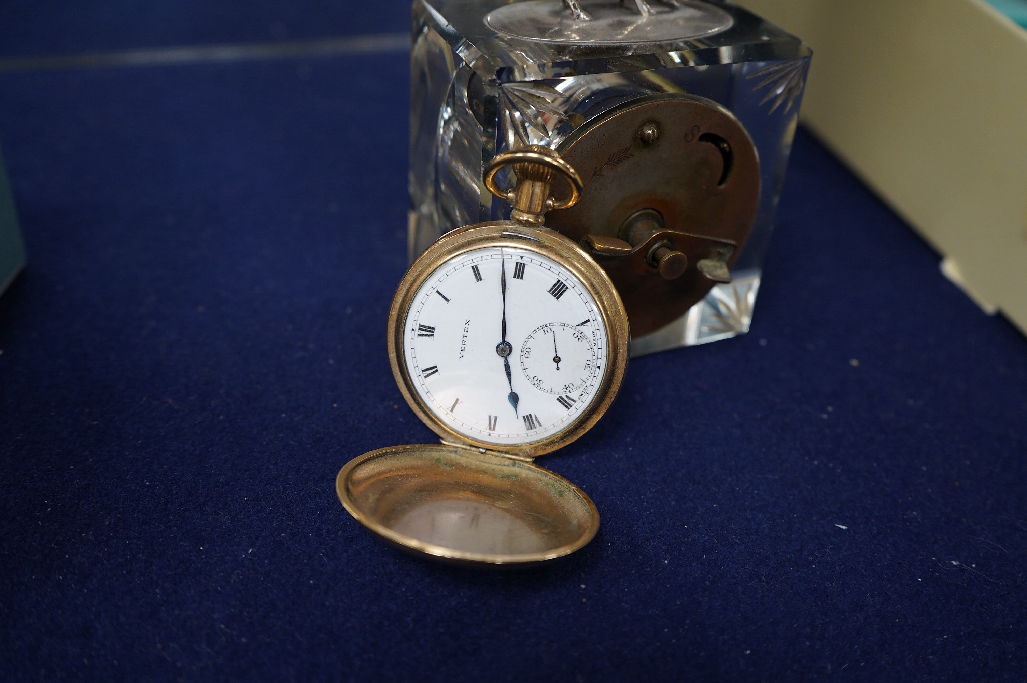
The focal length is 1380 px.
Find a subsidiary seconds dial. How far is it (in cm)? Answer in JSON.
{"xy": [558, 359], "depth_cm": 28.7}
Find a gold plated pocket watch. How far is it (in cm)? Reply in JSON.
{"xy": [496, 383], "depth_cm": 29.0}
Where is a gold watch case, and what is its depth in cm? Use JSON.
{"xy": [472, 470], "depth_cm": 28.7}
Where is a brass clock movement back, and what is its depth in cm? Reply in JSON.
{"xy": [662, 200], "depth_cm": 30.6}
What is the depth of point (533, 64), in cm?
28.5
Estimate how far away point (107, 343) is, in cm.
33.4
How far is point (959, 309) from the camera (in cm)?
37.8
